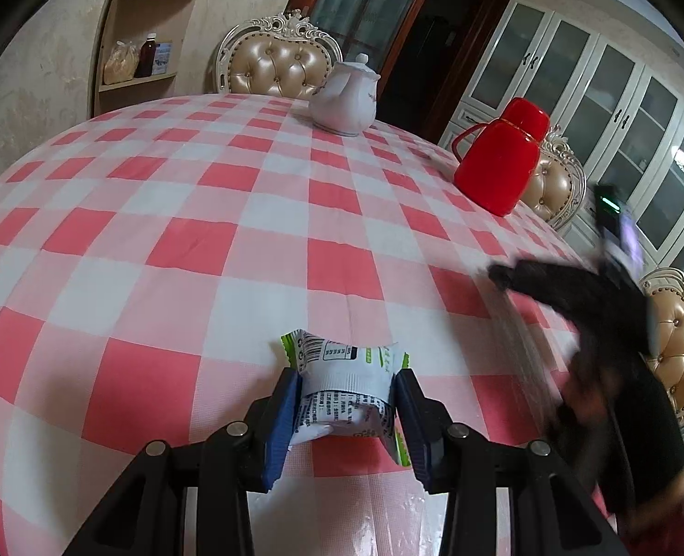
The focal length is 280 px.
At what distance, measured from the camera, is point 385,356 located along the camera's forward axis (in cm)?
11.4

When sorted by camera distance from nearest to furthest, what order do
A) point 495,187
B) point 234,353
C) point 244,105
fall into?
point 234,353 < point 495,187 < point 244,105

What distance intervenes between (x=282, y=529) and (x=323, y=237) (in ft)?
0.648

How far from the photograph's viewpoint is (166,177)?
8.86 inches

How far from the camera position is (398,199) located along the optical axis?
33.8 cm

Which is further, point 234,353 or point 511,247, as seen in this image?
point 511,247

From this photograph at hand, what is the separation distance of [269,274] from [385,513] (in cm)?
15.1

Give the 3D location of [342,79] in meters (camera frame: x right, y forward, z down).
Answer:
(0.000, 0.400, -0.342)

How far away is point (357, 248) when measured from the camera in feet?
0.754

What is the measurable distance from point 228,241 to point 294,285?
0.059 meters

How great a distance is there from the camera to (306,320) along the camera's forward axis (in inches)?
6.32

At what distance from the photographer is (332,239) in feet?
0.750

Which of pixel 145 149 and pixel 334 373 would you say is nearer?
pixel 334 373

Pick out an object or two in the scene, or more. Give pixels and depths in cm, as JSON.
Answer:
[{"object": "red thermos jug", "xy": [502, 158], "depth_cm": 41.0}, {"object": "white teapot", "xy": [346, 100], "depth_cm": 41.2}]

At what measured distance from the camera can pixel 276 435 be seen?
7.3 cm

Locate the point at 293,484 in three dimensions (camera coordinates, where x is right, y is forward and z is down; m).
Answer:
(-0.021, 0.094, 0.085)

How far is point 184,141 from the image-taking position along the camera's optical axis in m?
0.294

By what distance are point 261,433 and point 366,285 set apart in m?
0.142
